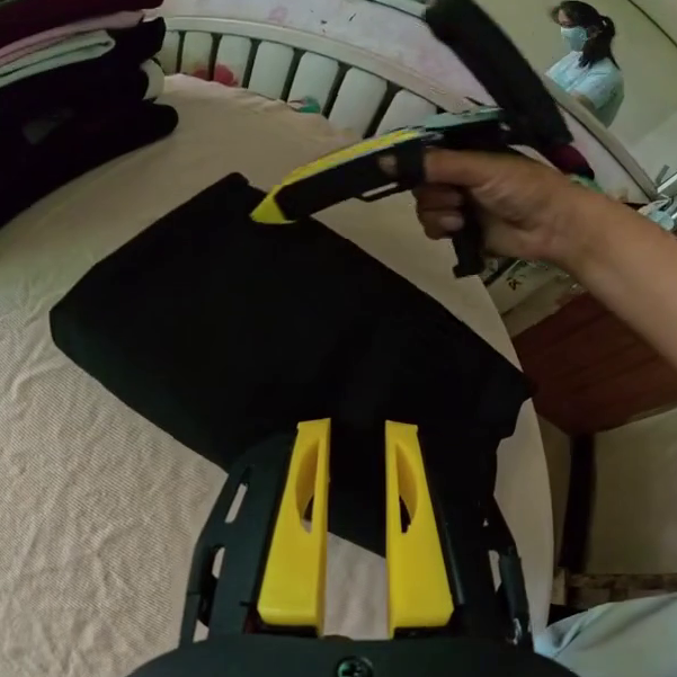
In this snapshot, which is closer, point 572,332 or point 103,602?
point 103,602

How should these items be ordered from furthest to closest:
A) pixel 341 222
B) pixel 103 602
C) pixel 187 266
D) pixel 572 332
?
pixel 572 332, pixel 341 222, pixel 187 266, pixel 103 602

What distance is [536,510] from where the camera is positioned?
25.2 centimetres

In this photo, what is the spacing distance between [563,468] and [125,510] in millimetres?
1863

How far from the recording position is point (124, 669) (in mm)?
86

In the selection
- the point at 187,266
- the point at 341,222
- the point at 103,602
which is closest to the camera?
the point at 103,602

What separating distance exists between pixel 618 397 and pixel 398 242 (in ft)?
4.735

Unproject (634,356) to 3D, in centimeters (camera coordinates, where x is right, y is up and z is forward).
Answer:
(115.4, 2.0, 92.0)

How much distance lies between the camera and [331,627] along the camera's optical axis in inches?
5.28

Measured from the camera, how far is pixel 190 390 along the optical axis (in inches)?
6.90

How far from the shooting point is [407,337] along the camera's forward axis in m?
0.253

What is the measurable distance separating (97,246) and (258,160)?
0.678 ft

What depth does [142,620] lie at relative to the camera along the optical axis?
10.9 centimetres

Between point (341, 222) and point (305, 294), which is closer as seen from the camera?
point (305, 294)

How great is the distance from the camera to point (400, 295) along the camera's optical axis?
0.276 meters

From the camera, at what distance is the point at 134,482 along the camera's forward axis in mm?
155

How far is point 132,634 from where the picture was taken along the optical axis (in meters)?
0.102

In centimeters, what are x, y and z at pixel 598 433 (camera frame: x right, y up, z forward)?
(140.9, -41.4, 129.7)

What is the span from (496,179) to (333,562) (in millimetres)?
244

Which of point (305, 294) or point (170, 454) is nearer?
point (170, 454)

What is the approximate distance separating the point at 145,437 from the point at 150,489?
33 mm

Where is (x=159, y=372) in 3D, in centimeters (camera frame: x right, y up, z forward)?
(-10.7, -1.5, 17.4)

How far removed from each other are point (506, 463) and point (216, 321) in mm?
282
